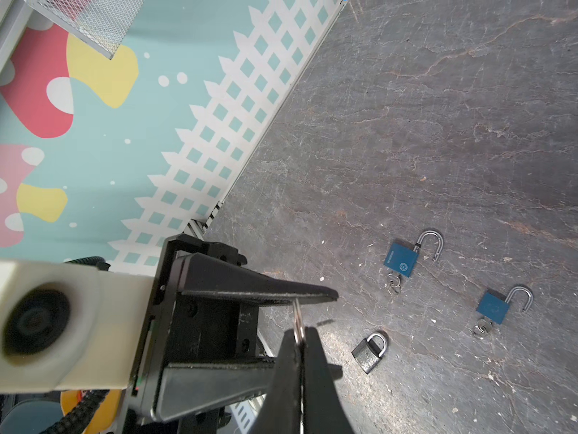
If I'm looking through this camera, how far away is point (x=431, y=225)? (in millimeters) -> 338 millimeters
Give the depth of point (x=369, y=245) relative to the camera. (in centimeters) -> 38.6 centimeters
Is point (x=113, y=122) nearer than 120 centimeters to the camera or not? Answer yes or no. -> yes
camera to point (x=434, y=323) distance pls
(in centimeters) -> 30.9 centimeters
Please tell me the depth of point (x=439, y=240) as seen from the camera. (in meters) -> 0.325 meters
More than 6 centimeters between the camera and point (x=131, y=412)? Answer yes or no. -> yes
